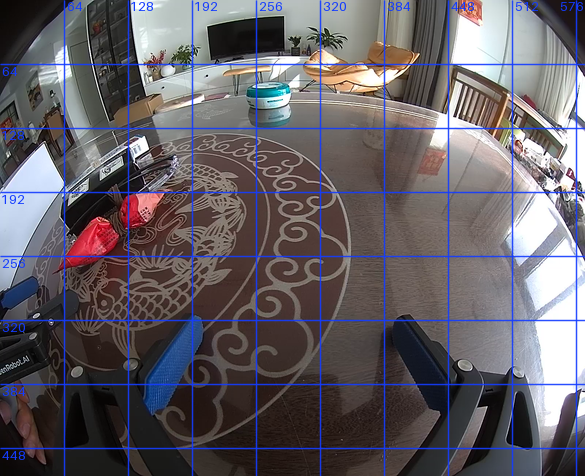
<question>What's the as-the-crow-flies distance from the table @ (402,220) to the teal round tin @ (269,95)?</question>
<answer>My estimate is 278 mm.</answer>
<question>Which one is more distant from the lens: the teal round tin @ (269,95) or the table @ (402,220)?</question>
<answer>the teal round tin</answer>
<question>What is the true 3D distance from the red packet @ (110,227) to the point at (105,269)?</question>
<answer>Roughly 35 mm in a straight line.</answer>
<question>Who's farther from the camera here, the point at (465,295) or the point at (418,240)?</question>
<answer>That's the point at (418,240).</answer>
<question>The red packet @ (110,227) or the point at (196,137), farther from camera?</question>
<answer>It's the point at (196,137).</answer>
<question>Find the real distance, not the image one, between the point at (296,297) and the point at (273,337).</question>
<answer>27 mm</answer>
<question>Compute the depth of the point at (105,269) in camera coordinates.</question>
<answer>Somewhere near 134 mm.</answer>
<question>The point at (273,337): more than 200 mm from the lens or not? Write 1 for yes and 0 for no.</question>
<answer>0</answer>
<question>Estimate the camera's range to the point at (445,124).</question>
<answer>332 mm or so.</answer>
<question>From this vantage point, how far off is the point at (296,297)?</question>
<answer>Estimated at 127 mm.</answer>
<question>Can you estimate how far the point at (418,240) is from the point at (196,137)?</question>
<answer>About 289 mm apart.</answer>
